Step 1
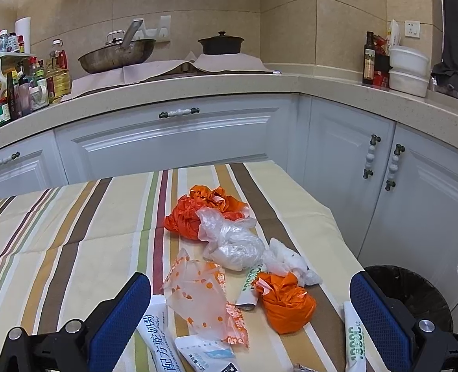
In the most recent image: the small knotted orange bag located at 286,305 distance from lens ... 172 millimeters
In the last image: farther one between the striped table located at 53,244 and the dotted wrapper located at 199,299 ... The striped table
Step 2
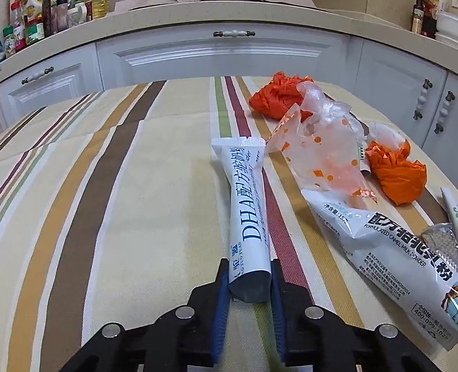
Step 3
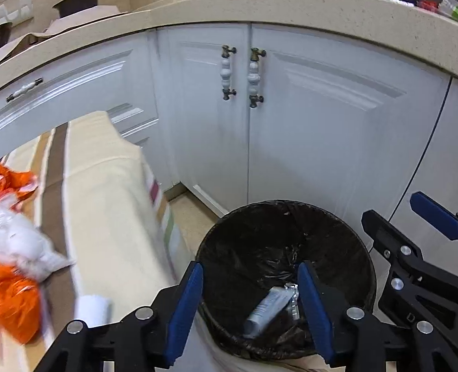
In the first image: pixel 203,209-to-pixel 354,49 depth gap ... 577 millimeters
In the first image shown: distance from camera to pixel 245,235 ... 258 millimeters
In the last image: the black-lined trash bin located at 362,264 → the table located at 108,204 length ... 356 millimeters
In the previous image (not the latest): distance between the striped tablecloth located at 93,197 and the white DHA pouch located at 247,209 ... 133 millimeters
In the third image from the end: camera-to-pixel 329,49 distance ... 814 millimeters
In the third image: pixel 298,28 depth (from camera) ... 314 millimeters
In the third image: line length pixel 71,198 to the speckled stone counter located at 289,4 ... 368 millimeters
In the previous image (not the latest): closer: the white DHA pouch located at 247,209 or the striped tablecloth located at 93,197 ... The white DHA pouch
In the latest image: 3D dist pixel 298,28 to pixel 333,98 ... 127 millimeters
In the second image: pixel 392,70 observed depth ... 537 millimeters
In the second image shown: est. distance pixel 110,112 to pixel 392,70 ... 723 millimeters
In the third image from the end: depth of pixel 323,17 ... 739 millimeters
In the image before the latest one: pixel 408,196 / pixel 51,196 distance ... 309 millimeters
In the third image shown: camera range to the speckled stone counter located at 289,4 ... 273 millimeters
